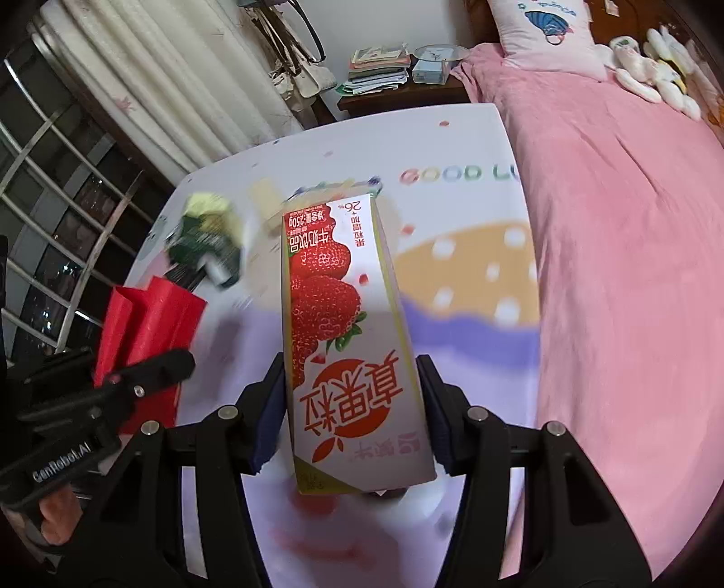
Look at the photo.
Q: Please work out how wide the strawberry milk carton at (349, 344) is. (Unit: inches) Just the number.
A: 1.9
